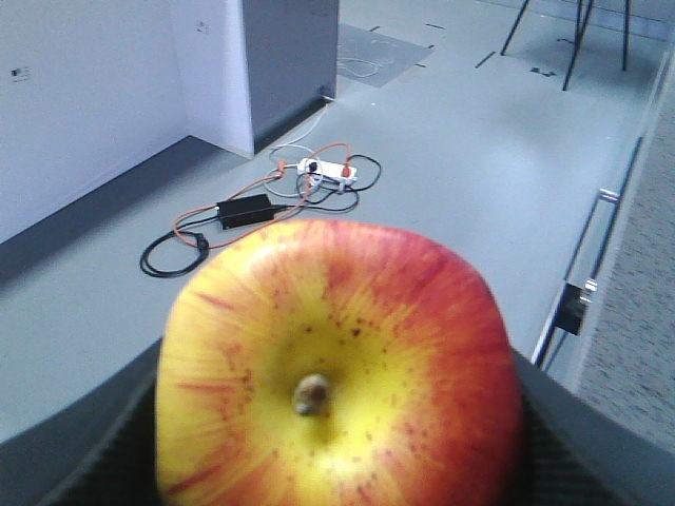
> what depth is the surface at 387,175 at
[a] 6.6 feet
[b] 3.8 feet
[c] 2.2 feet
a
> Ranking the surface at 591,146 and the surface at 43,20 by distance from the camera, which comes out farther?
[a] the surface at 43,20
[b] the surface at 591,146
b
> camera to the surface at 325,192 distance pls
[a] 6.3 feet
[b] 12.3 feet
[c] 3.2 feet
a
